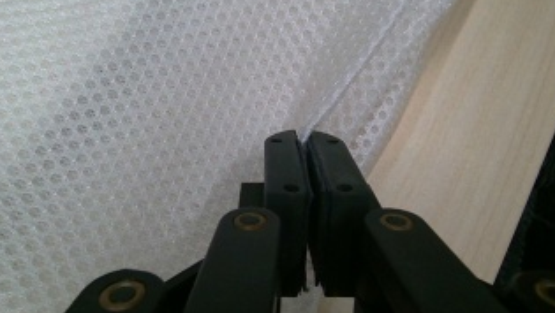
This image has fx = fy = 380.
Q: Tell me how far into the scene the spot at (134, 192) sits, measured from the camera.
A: It's roughly 9.8 centimeters from the lens.
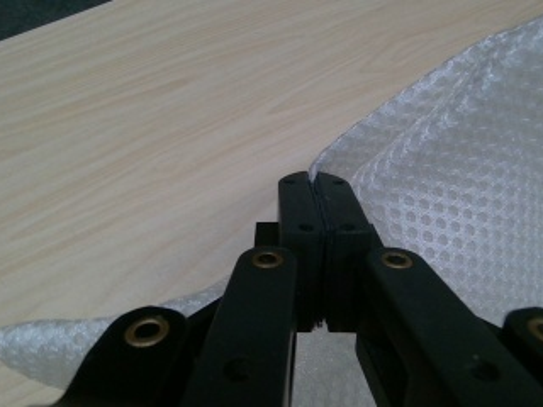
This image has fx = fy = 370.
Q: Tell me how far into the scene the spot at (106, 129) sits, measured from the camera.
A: It's roughly 25.2 centimeters from the lens.
